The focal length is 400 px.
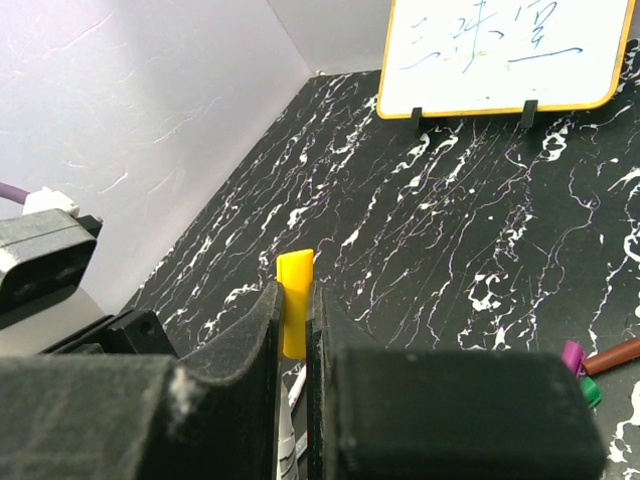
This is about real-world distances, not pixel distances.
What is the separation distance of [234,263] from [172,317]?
128 mm

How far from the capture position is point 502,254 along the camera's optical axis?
386 mm

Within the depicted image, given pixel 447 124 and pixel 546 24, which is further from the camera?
pixel 447 124

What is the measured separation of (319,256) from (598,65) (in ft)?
1.21

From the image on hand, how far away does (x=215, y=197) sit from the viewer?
30.45 inches

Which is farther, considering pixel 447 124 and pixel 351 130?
pixel 351 130

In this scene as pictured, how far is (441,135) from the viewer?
1.770ft

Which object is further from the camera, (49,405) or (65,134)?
(65,134)

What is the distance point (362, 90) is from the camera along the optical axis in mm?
729

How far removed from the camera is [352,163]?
0.61 metres

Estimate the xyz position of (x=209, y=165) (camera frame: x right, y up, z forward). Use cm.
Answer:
(-22.1, 14.9, 79.7)

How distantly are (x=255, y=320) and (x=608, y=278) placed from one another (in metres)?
0.34

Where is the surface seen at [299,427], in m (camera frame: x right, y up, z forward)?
(-0.020, -0.185, 0.388)

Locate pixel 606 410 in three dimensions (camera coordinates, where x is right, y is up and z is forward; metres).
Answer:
(0.201, -0.119, 0.272)

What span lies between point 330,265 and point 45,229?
36.4 centimetres

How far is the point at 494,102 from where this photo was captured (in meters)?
0.47

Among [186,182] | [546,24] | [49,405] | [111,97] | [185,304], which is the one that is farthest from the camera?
[186,182]

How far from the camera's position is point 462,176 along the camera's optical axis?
47.4 cm

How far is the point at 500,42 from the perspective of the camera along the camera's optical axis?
473 mm

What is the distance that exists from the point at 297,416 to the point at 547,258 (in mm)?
285

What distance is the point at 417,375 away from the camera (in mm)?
33

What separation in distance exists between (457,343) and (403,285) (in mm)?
89

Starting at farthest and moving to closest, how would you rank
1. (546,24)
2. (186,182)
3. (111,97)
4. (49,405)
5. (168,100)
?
(186,182) → (168,100) → (111,97) → (546,24) → (49,405)
